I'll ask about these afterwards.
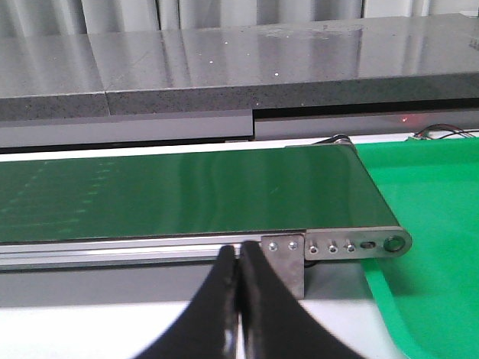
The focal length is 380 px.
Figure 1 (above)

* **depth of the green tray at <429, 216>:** 0.412 m
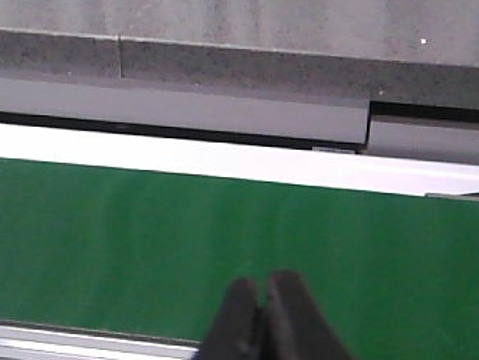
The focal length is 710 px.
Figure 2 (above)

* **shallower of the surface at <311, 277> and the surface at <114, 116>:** the surface at <311, 277>
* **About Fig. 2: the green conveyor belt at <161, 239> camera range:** 0.402 m
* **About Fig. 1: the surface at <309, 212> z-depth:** 0.316 m
